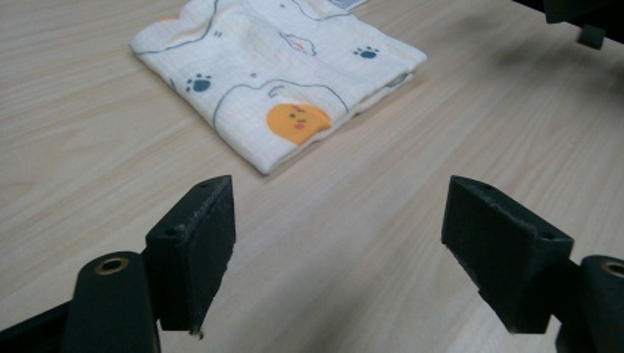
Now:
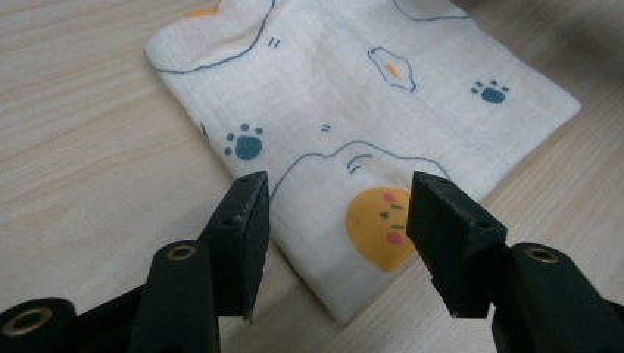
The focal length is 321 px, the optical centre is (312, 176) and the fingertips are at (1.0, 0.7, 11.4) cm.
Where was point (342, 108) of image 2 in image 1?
[264, 64]
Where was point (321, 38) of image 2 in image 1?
[249, 28]
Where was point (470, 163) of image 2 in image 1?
[347, 84]
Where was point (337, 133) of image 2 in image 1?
[261, 76]
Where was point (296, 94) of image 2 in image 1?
[233, 59]
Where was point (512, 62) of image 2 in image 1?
[381, 36]
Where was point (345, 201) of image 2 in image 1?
[266, 109]
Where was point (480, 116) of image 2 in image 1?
[359, 65]
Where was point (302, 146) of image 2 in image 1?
[237, 81]
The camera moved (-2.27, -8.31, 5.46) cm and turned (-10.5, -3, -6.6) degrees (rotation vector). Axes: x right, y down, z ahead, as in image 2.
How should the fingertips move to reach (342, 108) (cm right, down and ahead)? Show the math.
Same point in image 1: (264, 64)
Lens distortion: small
Without the rotation = (264, 64) rotated by (10.5, 3, 6.6) degrees = (295, -11)
Disparity in y = -11 − 108 = -119 px
Pixels from centre = -11 − 176 = -187 px
Depth = (focal length × move down − pixels from centre × move ahead) / disparity = (321 × (-8.31) − (-187) × 5.46) / (-119) = (-2667.51 − (-1021.02)) / (-119) = -1646.49 / (-119) = 13.8 cm
Right of the camera = (x − centre x) × depth / focal length = (342 − 312) × 13.8 / 321 = 1.3 cm
Down from the camera = (y − centre y) × depth / focal length = (108 − 176) × 13.8 / 321 = -2.9 cm
From the fingertips = (right, down, depth) − fingertips = (1.3, -2.9, 13.8) − (1.0, 0.7, 11.4) = (0.3, -3.6, 2.4) cm
If I closed now, would that point be between the fingertips? no
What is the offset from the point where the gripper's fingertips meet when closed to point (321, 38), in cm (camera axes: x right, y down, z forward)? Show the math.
Same point in image 1: (249, 28)
Lens distortion: small
Without the rotation = (249, 28) rotated by (10.5, 3, 6.6) degrees = (283, -55)
Disparity in y = -55 − 38 = -93 px
Pixels from centre = -55 − 176 = -231 px
Depth = (focal length × move down − pixels from centre × move ahead) / disparity = (321 × (-8.31) − (-231) × 5.46) / (-93) = (-2667.51 − (-1261.26)) / (-93) = -1406.25 / (-93) = 15.1 cm
Right of the camera = (x − centre x) × depth / focal length = (321 − 312) × 15.1 / 321 = 0.4 cm
Down from the camera = (y − centre y) × depth / focal length = (38 − 176) × 15.1 / 321 = -6.5 cm
From the fingertips = (right, down, depth) − fingertips = (0.4, -6.5, 15.1) − (1.0, 0.7, 11.4) = (-0.6, -7.2, 3.7) cm
If I closed now, would that point be between the fingertips? no
